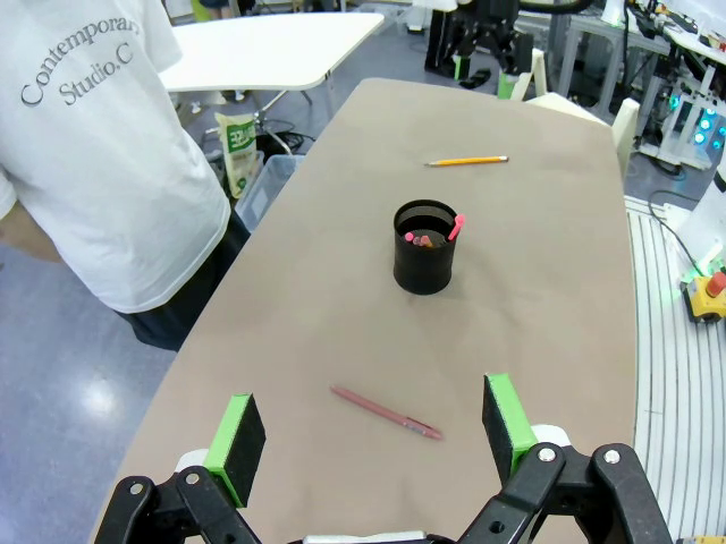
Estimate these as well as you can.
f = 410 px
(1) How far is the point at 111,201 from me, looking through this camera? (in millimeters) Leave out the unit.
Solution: 526
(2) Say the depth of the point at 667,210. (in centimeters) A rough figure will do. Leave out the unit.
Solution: 79
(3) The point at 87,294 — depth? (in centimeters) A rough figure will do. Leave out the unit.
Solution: 180
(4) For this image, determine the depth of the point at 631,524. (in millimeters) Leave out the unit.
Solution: 64
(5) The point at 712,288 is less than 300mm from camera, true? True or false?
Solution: false
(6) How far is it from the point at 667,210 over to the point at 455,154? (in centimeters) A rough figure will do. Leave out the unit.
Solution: 57
